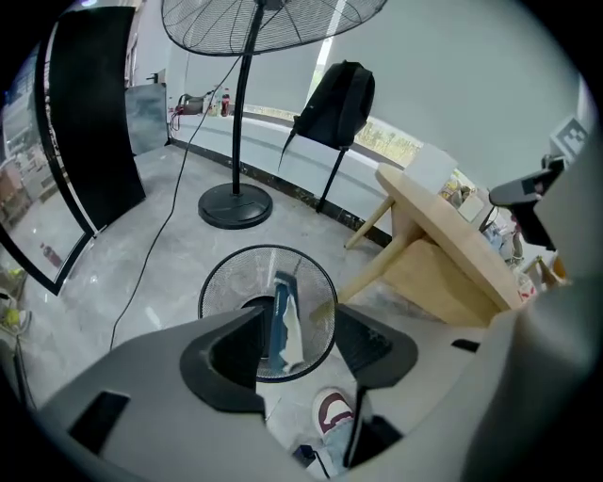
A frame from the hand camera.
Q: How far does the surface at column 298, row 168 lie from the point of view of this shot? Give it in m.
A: Somewhere near 0.764 meters.
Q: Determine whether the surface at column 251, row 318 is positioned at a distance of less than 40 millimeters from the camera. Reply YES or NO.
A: NO
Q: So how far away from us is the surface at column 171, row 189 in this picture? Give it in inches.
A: It's 26.8 inches away.
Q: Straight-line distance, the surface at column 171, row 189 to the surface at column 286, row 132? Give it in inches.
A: Close to 30.4 inches.
